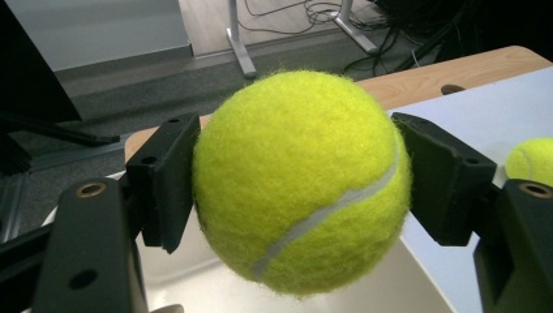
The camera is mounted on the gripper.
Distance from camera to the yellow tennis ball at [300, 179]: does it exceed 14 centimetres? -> No
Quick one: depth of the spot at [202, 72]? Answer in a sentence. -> Its depth is about 160.4 centimetres.
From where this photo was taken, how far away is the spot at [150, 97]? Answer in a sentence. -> It's about 147.0 centimetres away.
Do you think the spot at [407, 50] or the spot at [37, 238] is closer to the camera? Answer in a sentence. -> I'd say the spot at [37, 238].
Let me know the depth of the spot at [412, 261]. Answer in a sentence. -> I'd estimate 15.0 centimetres.
